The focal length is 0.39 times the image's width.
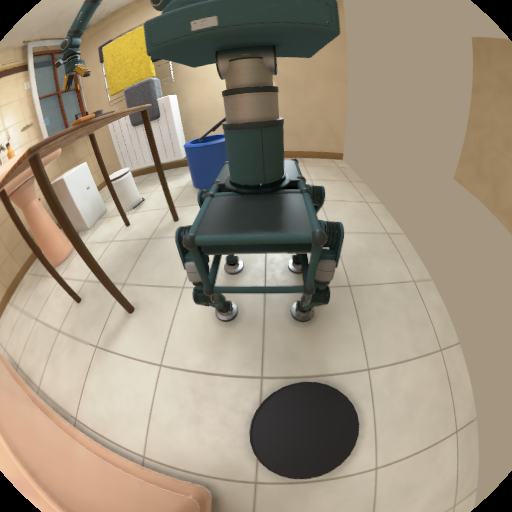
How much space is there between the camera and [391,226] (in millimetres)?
1166

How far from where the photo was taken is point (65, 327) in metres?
0.752

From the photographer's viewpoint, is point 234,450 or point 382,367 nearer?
point 234,450

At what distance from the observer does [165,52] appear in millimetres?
224

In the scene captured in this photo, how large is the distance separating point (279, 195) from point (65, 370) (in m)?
1.272

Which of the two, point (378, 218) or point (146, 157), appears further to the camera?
point (146, 157)

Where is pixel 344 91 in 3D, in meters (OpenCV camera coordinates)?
(0.983, -1.827, 1.556)

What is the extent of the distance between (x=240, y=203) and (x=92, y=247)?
1.523 metres

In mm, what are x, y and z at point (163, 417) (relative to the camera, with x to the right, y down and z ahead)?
(-332, 580, 505)

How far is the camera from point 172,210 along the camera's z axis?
130.6 centimetres

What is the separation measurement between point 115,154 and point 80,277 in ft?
6.896

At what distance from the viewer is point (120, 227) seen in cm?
142.7

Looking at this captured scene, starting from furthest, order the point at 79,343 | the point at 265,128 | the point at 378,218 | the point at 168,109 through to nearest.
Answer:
the point at 168,109
the point at 378,218
the point at 79,343
the point at 265,128

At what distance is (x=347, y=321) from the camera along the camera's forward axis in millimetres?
743

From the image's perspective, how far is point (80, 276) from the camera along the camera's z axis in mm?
1045

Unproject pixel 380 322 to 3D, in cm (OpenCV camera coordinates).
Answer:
(53.1, 28.4, 71.4)

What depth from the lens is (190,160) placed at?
1.514 metres

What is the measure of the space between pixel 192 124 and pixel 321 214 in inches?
73.49

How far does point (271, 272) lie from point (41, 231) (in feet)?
5.974

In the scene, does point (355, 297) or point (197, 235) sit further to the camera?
point (355, 297)

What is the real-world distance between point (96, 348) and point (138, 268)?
53.2cm

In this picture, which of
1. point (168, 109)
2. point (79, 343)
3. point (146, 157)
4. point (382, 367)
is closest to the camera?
point (382, 367)

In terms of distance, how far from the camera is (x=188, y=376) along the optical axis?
0.629 meters
